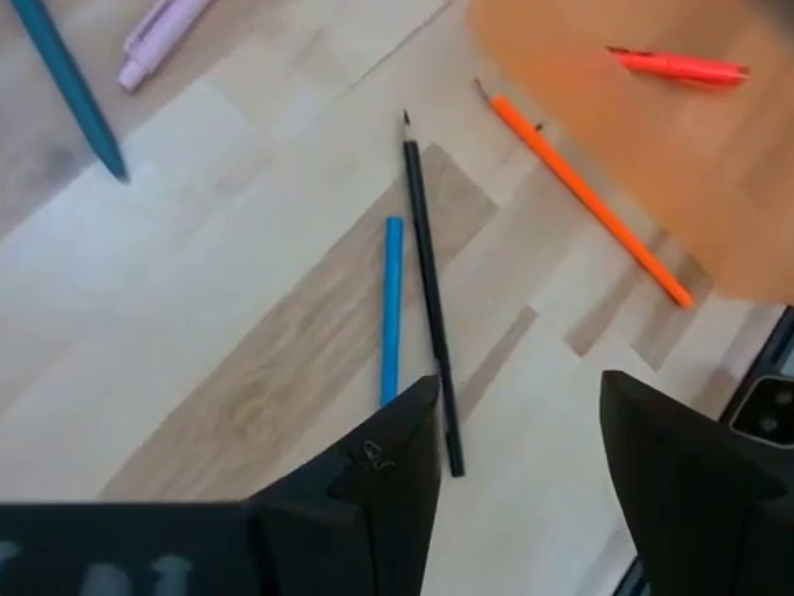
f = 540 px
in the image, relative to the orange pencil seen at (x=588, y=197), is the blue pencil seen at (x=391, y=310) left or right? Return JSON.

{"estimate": "left"}

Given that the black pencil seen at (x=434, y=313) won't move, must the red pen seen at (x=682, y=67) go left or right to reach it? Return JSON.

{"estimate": "left"}

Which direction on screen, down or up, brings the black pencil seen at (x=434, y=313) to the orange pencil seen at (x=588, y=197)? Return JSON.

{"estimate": "up"}

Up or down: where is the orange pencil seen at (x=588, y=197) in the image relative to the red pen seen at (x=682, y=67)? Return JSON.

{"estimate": "down"}

